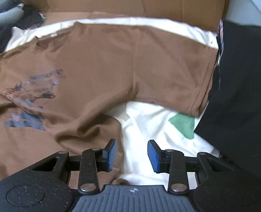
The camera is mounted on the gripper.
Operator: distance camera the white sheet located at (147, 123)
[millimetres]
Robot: From the lens, the white sheet located at (147, 123) is about 267 millimetres away.
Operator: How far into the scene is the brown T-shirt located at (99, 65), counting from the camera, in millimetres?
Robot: The distance from the camera to the brown T-shirt located at (99, 65) is 348 millimetres.
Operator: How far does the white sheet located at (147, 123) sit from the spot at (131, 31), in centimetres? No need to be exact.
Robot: The direct distance between the spot at (131, 31) and the white sheet located at (147, 123) works out to 26 centimetres.
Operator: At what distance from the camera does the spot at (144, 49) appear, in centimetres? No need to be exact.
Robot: The spot at (144, 49) sits 34 centimetres from the camera.
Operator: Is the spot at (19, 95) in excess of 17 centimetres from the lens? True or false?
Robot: True.
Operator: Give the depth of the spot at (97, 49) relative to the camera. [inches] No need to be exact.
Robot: The spot at (97, 49) lies at roughly 15 inches from the camera.
